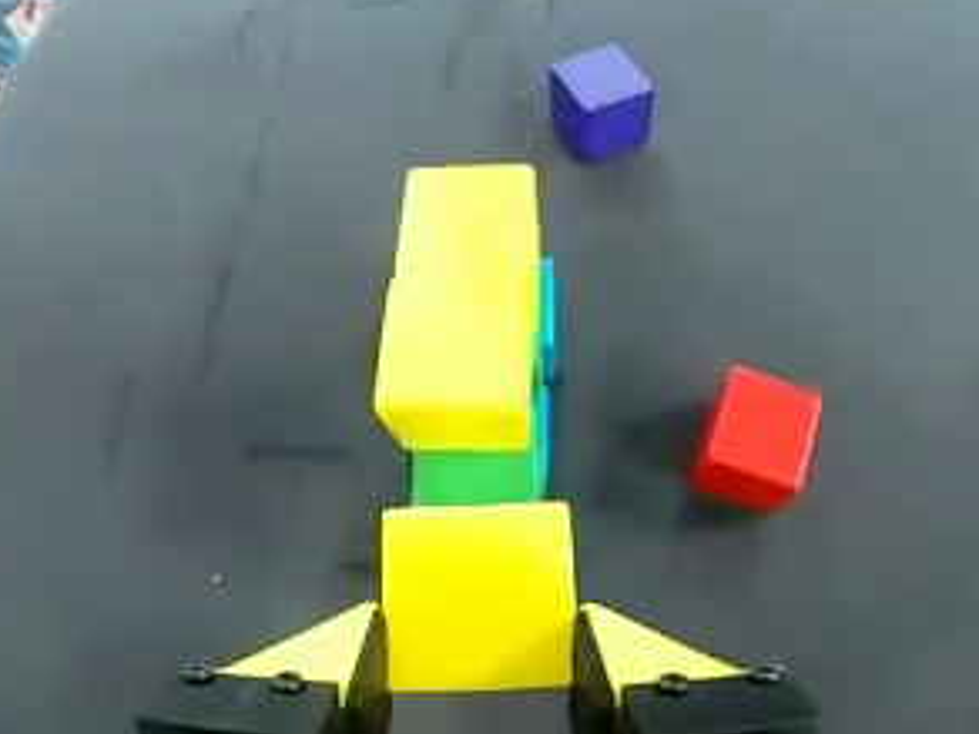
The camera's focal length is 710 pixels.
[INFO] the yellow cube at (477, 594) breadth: 2.9 centimetres
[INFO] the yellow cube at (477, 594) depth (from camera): 10.3 centimetres
